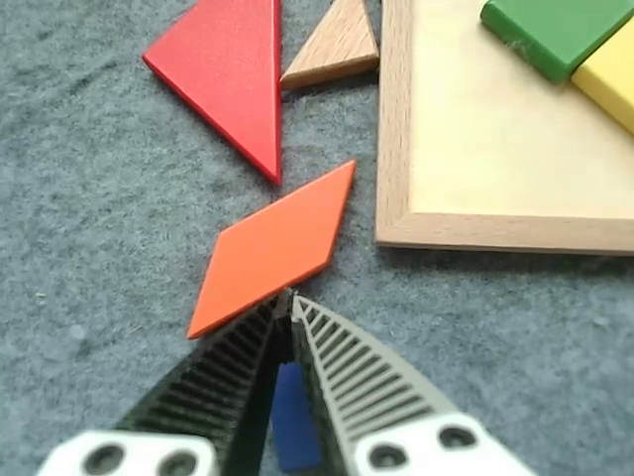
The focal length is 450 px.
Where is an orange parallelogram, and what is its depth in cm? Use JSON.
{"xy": [273, 248], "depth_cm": 13.8}
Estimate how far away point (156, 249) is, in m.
0.15
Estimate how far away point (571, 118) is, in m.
0.14
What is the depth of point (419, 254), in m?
0.14
